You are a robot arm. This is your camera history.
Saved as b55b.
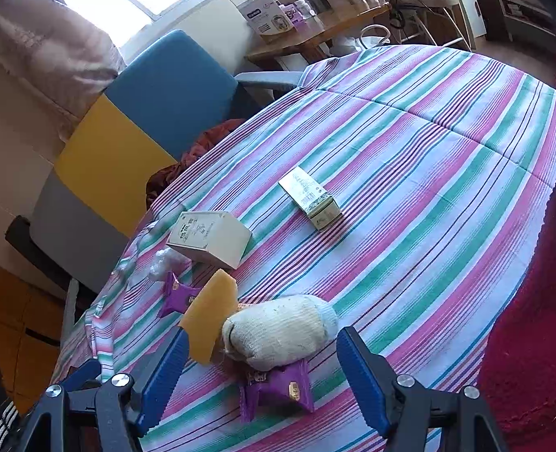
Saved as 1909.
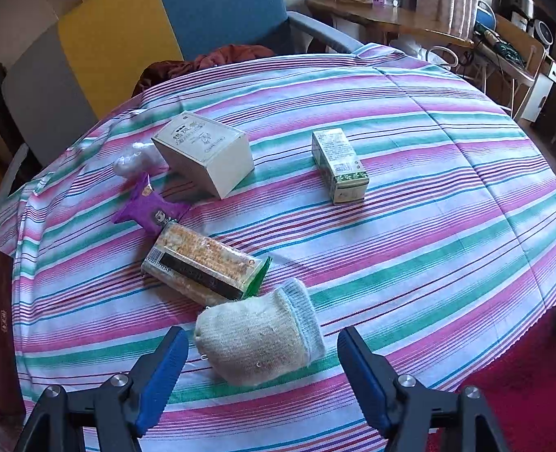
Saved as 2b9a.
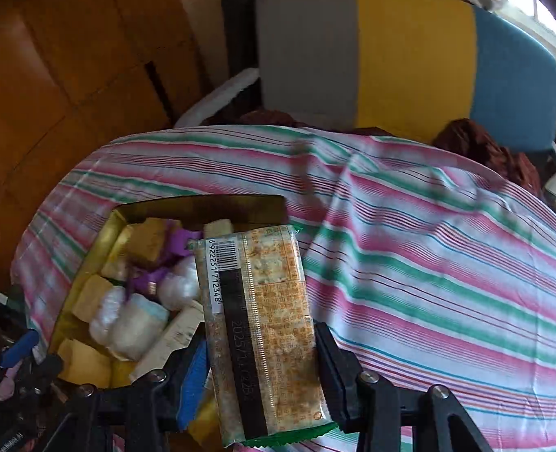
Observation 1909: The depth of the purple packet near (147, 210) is 204 millimeters.
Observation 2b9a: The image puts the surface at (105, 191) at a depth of 470 millimeters.
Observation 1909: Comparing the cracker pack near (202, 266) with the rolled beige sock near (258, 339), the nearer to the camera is the rolled beige sock.
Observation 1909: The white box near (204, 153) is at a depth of 208 millimeters.
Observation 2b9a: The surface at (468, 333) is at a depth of 196 millimeters.
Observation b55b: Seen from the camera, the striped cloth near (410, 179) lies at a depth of 227 millimeters.
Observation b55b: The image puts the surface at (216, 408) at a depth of 191 millimeters.
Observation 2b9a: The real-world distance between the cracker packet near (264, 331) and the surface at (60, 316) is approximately 312 millimeters.
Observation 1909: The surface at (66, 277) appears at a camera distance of 213 millimeters.
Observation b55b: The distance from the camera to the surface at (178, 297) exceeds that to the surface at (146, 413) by 204 millimeters.
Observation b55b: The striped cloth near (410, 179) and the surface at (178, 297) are 280 millimeters apart.
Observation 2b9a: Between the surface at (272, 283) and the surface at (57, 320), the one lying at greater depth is the surface at (57, 320).
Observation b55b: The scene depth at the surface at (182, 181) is 465 millimeters.
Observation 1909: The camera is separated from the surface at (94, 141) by 316 millimeters.
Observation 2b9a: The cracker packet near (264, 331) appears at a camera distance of 101 millimeters.
